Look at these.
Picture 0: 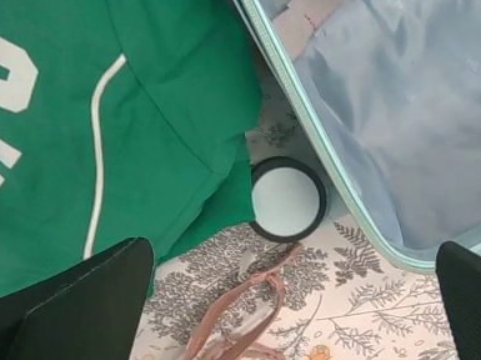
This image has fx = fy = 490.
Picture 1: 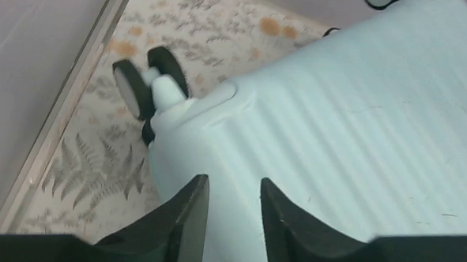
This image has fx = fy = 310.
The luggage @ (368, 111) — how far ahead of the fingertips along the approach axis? around 11.6 centimeters
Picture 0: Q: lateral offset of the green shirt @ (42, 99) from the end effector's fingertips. left by 14.3 centimeters
